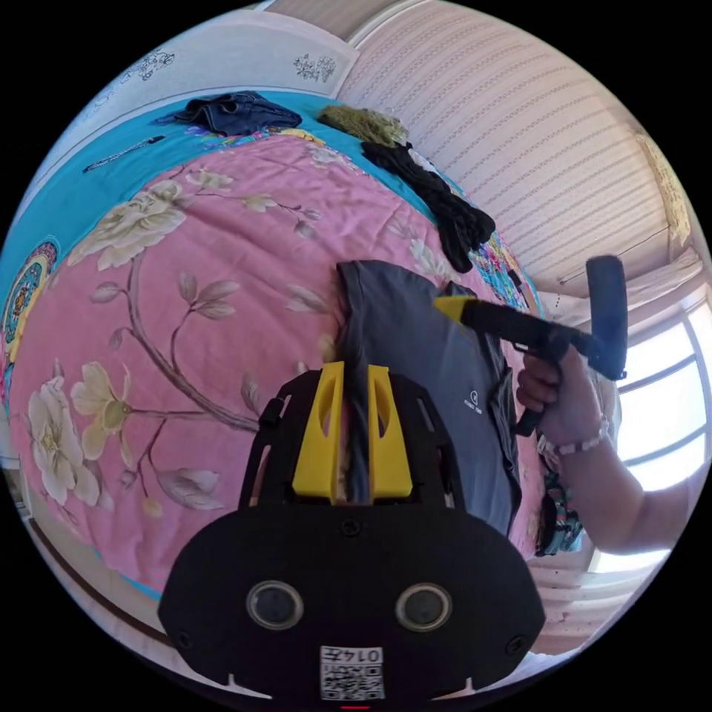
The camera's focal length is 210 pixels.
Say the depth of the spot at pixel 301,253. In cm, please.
20.9
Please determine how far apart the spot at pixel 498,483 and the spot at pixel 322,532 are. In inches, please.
16.3
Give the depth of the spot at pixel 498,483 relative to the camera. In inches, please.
11.8
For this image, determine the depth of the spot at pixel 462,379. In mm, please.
318
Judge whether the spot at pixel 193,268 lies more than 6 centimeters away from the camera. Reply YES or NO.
YES
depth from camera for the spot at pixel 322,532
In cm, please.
4.4
